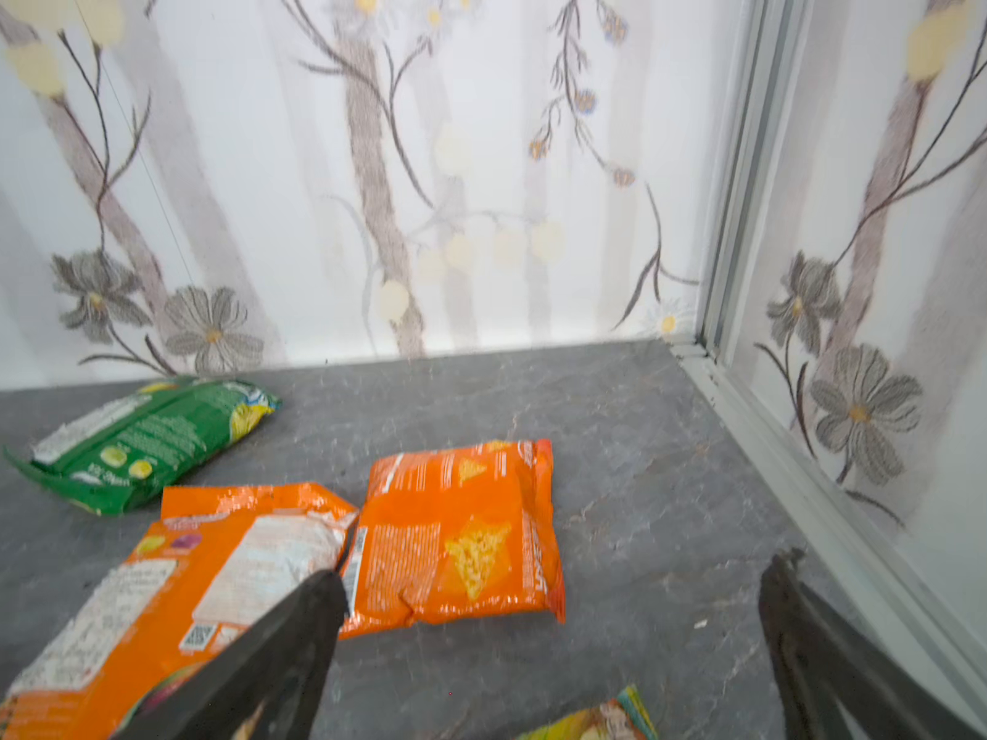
Operator: Counting objects from the left edge of the photo, would the green packet located at x=110, y=458 be counted before the yellow-orange snack packet located at x=455, y=553?
Robot: yes
Operator: Is the list [the green packet located at x=110, y=458, the yellow-orange snack packet located at x=455, y=553] already sorted by image x from largest to smallest, with x growing rightward?
Robot: no
